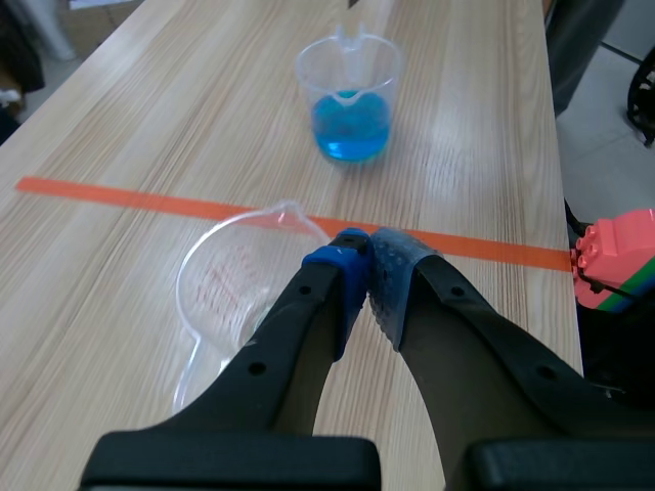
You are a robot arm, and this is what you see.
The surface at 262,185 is 0.0 inches above the table.
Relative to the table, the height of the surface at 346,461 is 9.2 inches.
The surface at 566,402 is 8.6 inches above the table.
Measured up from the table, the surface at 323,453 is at 9.2 inches.
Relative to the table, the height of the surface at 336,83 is 1.9 inches.
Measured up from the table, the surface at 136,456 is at 9.2 inches.
